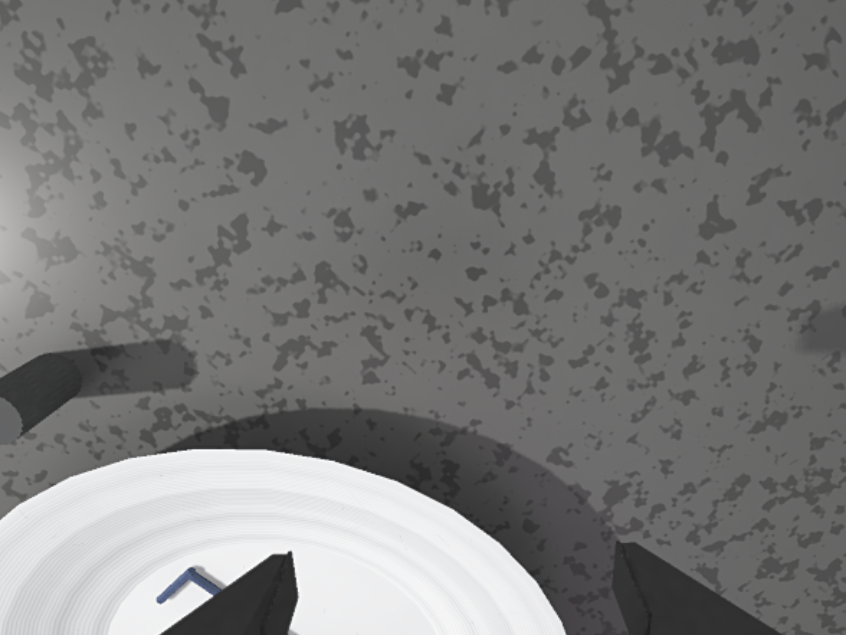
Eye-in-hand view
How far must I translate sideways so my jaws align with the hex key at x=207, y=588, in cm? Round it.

left by 9cm

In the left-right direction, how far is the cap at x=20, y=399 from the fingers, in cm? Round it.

left by 13cm

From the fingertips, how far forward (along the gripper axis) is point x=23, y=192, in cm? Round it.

approximately 9cm

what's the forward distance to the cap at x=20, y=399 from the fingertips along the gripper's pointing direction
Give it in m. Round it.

approximately 0.07m

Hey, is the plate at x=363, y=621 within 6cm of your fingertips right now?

nope

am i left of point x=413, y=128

nope

